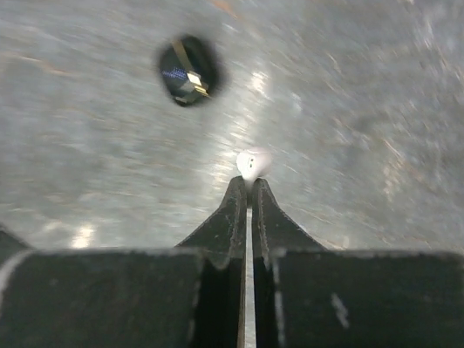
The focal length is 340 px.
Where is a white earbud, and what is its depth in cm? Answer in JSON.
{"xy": [254, 160], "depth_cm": 14.5}
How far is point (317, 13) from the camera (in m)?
0.250
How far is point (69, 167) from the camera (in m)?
0.327
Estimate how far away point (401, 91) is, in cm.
23.8
